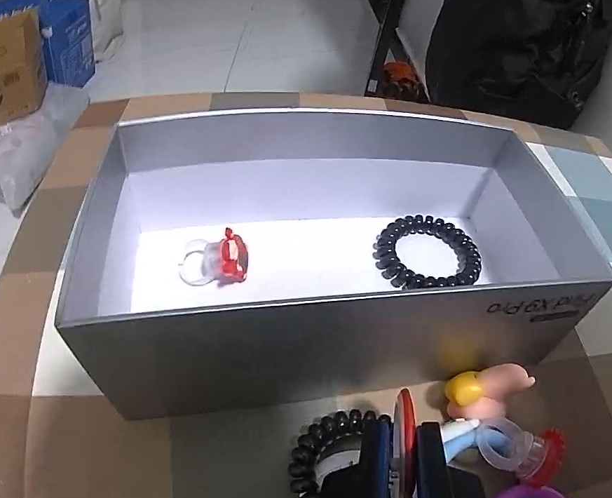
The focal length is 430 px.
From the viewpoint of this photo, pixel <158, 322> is 0.104m away.
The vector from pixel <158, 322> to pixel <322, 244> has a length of 0.113m.
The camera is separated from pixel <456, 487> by 0.079m.
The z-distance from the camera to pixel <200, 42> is 1.384m.
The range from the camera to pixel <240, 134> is 0.177m.
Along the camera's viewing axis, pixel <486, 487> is 0.130m out.
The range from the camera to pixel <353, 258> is 0.202m.
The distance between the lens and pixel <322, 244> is 0.206m.
